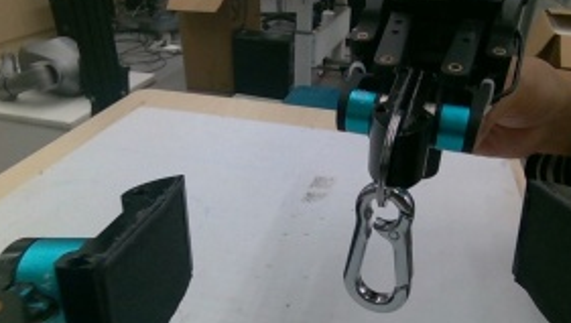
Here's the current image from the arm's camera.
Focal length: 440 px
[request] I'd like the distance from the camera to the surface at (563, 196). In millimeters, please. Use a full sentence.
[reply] Seen from the camera, the surface at (563, 196) lies at a depth of 83 millimeters.
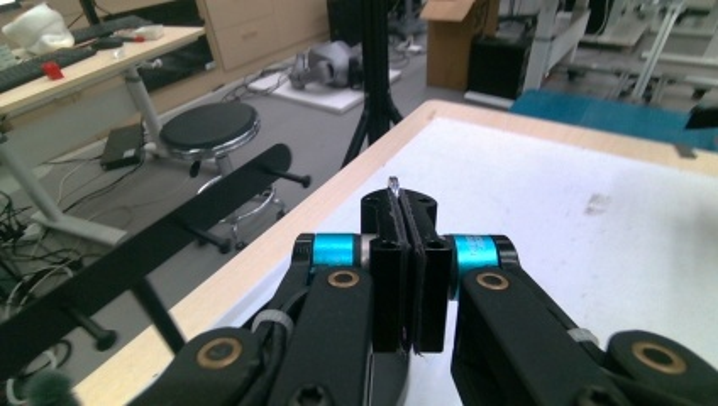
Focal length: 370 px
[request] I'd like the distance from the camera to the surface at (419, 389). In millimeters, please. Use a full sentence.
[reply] Seen from the camera, the surface at (419, 389) lies at a depth of 311 millimeters.
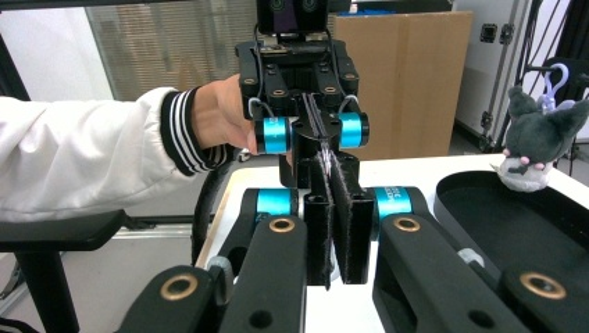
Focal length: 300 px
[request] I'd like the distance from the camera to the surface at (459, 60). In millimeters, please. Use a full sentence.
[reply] Seen from the camera, the surface at (459, 60) lies at a depth of 1732 millimeters.
